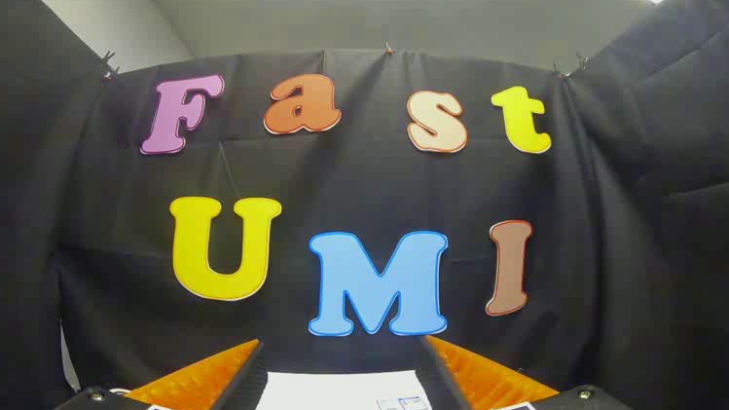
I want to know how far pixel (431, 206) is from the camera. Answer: 81.9 cm.
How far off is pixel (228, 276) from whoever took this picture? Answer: 73.0 cm.
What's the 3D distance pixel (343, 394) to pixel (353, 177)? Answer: 59.9 cm.
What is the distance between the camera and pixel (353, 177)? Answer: 83.0 cm.
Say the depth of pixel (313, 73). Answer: 94.8 cm.
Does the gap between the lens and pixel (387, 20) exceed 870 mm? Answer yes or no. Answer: Yes.
